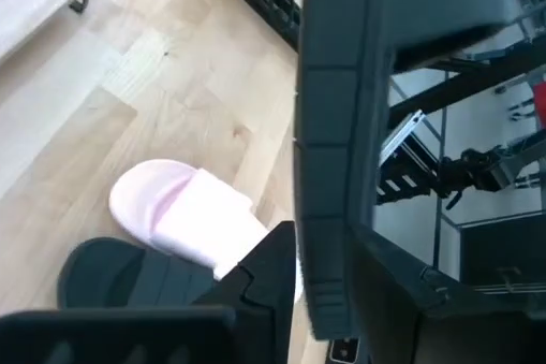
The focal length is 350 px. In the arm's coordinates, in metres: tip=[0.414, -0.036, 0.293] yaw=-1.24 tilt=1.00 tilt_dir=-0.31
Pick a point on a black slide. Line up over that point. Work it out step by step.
Black slide: at (117, 274)
Going straight down, the gripper lands at: (323, 240)
Error right in the picture ≈ 0.018 m (measured parallel to the ground, though from here the point appears left of the landing spot)
Error up in the picture ≈ 0.017 m (measured parallel to the ground, though from here the point appears below the landing spot)
Picture right, in the arm's axes = (cos(yaw), sin(yaw)) = (cos(-1.24), sin(-1.24)) = (0.325, -0.946)
Picture up, in the arm's axes = (-sin(yaw), cos(yaw)) = (0.946, 0.325)
Move = error right × picture right + error up × picture up = 0.018 × (0.325, -0.946) + 0.017 × (0.946, 0.325) = (0.022, -0.012) m
Target = tip + move = (0.414, -0.036) + (0.022, -0.012) = (0.436, -0.048) m
Distance to move = √(0.022² + (-0.012)²) = 0.025 m
Lined up to begin with (within 0.02 m)? 0.025 ≥ 0.02, so no
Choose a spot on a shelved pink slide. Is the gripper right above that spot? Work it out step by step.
Shelved pink slide: at (185, 213)
Going straight down, the gripper lands at: (323, 240)
Error right in the picture ≈ 0.063 m (measured parallel to the ground, though from here the point appears left of the landing spot)
Error up in the picture ≈ 0.078 m
Picture right, in the arm's axes = (cos(yaw), sin(yaw)) = (cos(-1.24), sin(-1.24)) = (0.325, -0.946)
Picture up, in the arm's axes = (-sin(yaw), cos(yaw)) = (0.946, 0.325)
Move = error right × picture right + error up × picture up = 0.063 × (0.325, -0.946) + 0.078 × (0.946, 0.325) = (0.094, -0.034) m
Target = tip + move = (0.414, -0.036) + (0.094, -0.034) = (0.508, -0.070) m
Distance to move = √(0.094² + (-0.034)²) = 0.100 m
Lined up (within 0.02 m)? 0.100 ≥ 0.02, so no
